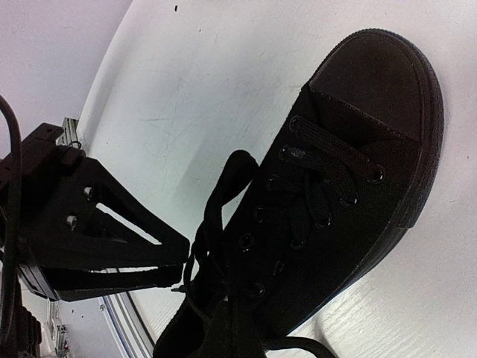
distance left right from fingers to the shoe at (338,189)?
4.5 centimeters right.
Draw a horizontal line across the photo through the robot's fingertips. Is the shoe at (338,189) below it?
No.
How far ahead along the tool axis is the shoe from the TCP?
3.4 centimeters.
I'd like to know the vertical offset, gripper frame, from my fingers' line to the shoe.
3.5 centimeters up.
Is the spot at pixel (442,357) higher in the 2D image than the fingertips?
No.
